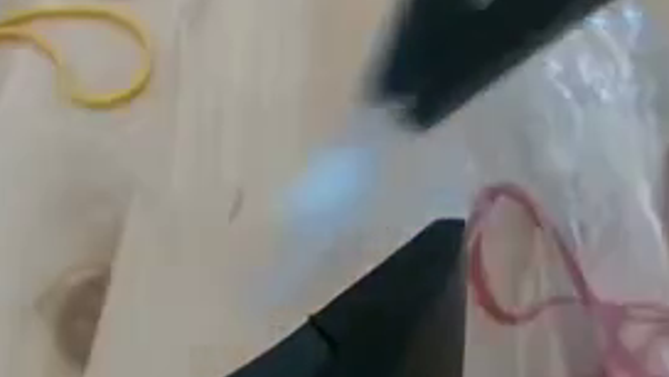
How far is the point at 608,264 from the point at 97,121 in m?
0.158

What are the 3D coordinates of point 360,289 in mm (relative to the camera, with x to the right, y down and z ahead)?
(3, 10, 84)

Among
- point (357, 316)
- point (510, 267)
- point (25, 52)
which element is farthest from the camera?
point (25, 52)

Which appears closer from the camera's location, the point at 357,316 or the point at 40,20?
the point at 357,316

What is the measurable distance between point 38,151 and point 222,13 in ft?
0.238

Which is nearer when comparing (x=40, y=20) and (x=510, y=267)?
(x=510, y=267)

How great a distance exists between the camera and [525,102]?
260 millimetres

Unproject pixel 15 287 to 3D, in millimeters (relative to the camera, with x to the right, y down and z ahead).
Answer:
(-79, 24, 227)

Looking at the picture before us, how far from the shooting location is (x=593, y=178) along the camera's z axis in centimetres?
24.4

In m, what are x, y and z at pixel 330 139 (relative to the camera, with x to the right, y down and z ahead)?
(0.000, -0.015, 0.252)

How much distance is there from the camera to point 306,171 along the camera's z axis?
24.6cm

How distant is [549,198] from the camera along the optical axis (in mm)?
240

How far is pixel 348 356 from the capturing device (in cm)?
7.0

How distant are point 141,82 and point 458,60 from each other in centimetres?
17.0

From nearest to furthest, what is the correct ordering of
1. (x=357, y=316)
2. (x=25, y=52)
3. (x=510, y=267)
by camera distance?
1. (x=357, y=316)
2. (x=510, y=267)
3. (x=25, y=52)

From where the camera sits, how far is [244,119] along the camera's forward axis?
0.839 feet

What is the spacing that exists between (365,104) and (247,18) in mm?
53

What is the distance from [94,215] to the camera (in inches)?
9.38

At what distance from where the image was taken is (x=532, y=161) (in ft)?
0.811

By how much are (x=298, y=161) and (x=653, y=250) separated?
11.0 cm

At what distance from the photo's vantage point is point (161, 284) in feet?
0.745
